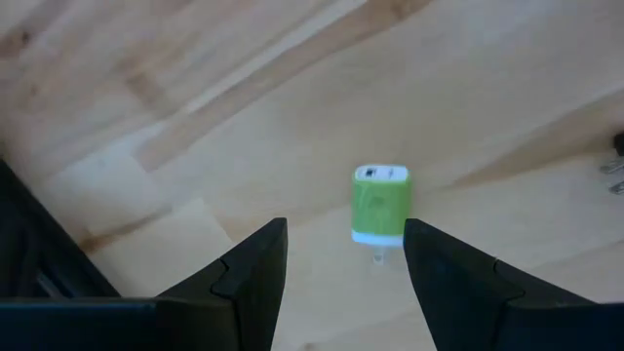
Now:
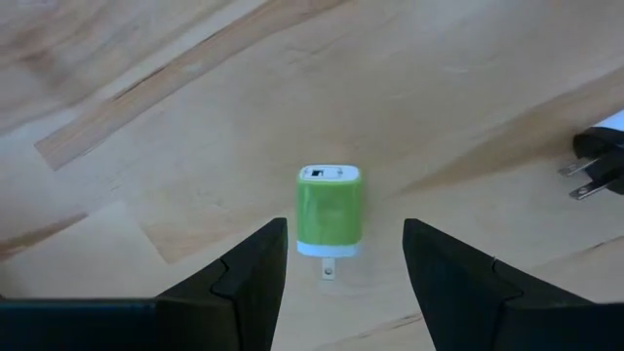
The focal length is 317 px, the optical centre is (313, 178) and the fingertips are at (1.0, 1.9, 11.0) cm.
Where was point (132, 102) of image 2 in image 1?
[211, 115]
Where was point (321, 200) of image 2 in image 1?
[373, 196]
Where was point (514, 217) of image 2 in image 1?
[555, 209]
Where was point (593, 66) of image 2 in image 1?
out of view
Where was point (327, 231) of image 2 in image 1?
[378, 223]
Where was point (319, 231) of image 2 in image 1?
[371, 223]
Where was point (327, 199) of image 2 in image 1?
[379, 196]
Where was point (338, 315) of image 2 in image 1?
[387, 295]
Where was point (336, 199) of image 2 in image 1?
[387, 196]
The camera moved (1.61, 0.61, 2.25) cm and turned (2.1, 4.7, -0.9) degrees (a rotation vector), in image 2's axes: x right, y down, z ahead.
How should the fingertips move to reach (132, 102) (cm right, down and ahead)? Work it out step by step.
In image 1: (211, 115)
Lens distortion: small
With the camera's turn undone = (211, 115) rotated by (-2.1, -4.7, 0.9) degrees = (183, 123)
Shift in x = 183 - 132 = 51 px
Pixels from centre = 183 - 313 = -130 px
Depth = (focal length · move right - pixels from centre · move ahead) / shift = (317 · 1.61 - (-130) · 2.25) / 51 = (510.37 - (-292.5)) / 51 = 802.87 / 51 = 15.7 cm
Right of the camera = (x - centre x) · depth / focal length = (132 - 313) · 15.7 / 317 = -9.0 cm
Down from the camera = (y - centre y) · depth / focal length = (102 - 178) · 15.7 / 317 = -3.8 cm
Offset = (right, down, depth) - fingertips = (-9.0, -3.8, 15.7) - (1.0, 1.9, 11.0) = (-10.0, -5.7, 4.7) cm
Between the fingers? no
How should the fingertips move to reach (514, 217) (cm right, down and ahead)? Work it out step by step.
In image 1: (555, 209)
Lens distortion: small
With the camera's turn undone = (555, 209) rotated by (-2.1, -4.7, 0.9) degrees = (517, 222)
Shift in y = 222 - 217 = 5 px, too small to triangulate
Estimated depth ≈ 15.8 cm
Right of the camera = (x - centre x) · depth / focal length = (514 - 313) · 15.8 / 317 = 10.0 cm
Down from the camera = (y - centre y) · depth / focal length = (217 - 178) · 15.8 / 317 = 1.9 cm
Offset = (right, down, depth) - fingertips = (10.0, 1.9, 15.8) - (1.0, 1.9, 11.0) = (9.0, 0.0, 4.8) cm
Between the fingers? no
